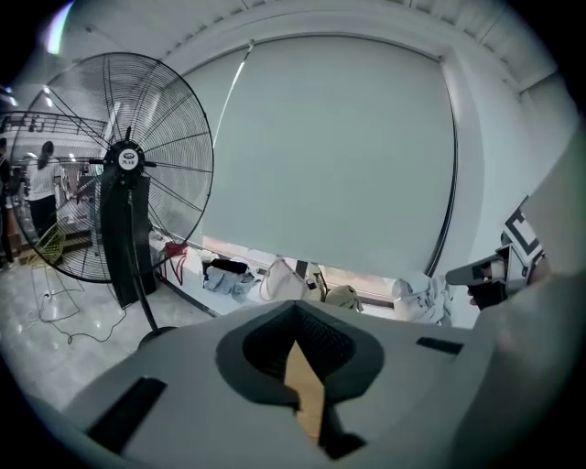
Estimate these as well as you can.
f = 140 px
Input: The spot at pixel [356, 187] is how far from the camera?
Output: 73.9 cm from the camera.
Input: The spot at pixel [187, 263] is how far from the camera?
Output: 95.3 cm from the camera.
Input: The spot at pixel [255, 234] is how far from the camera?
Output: 91.5 cm from the camera.
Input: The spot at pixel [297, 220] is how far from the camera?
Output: 84.7 cm from the camera.
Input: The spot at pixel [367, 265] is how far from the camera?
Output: 81.6 cm from the camera.
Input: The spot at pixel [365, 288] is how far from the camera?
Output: 103.6 cm from the camera.
